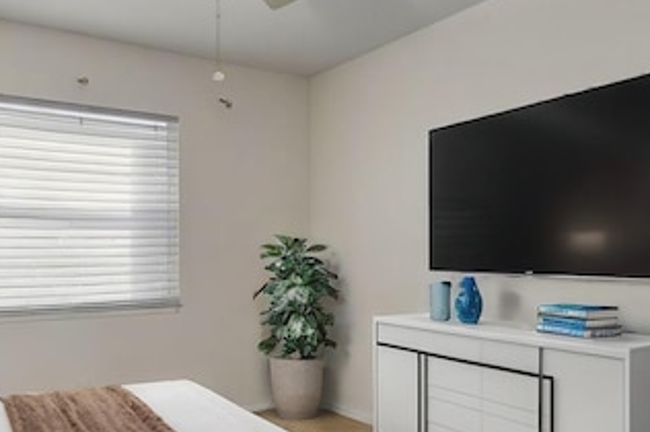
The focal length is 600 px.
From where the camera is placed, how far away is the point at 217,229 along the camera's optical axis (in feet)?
14.5

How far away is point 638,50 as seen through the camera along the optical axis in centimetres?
282

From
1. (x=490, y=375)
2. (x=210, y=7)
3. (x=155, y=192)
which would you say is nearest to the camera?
(x=490, y=375)

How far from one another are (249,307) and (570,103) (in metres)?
2.66

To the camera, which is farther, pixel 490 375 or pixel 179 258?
pixel 179 258

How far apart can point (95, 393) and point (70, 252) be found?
1.54 m

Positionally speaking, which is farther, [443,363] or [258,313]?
[258,313]

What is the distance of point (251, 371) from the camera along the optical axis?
4535mm

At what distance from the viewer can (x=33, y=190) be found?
147 inches

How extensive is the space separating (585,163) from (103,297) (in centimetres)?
303

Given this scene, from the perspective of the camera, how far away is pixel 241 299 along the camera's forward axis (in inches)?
178

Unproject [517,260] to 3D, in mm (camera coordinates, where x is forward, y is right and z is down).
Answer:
(3233, 1007, 243)

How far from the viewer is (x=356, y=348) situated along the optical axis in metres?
4.39

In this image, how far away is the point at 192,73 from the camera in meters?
4.36

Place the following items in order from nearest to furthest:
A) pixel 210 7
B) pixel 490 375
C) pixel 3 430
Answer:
pixel 3 430 < pixel 490 375 < pixel 210 7

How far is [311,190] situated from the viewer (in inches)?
194

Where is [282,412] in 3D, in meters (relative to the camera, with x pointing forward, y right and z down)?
(4.39, -0.33, 1.48)

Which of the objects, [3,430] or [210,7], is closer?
[3,430]

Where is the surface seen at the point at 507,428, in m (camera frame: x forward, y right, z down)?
(2.77, 0.83, 0.99)

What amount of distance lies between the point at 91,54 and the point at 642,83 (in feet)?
10.5

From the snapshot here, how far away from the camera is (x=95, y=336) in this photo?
3.87m

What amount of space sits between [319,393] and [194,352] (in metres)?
0.99

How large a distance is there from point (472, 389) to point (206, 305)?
2.14 meters
